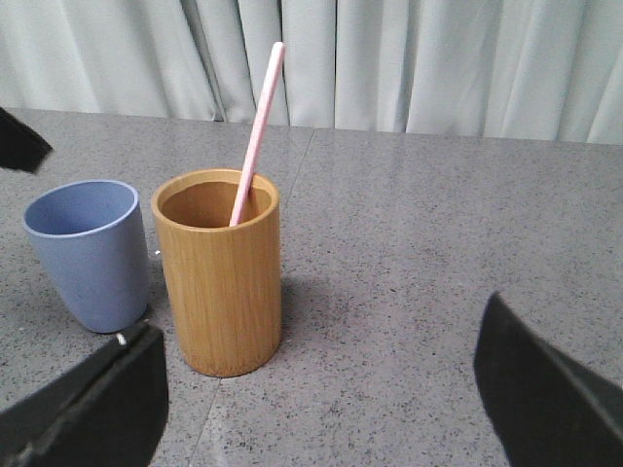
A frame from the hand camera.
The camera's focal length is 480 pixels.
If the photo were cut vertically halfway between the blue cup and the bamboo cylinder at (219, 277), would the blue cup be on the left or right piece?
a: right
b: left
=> b: left
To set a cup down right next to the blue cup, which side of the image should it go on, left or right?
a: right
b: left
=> b: left
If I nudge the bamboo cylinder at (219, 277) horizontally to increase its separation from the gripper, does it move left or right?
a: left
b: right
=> a: left
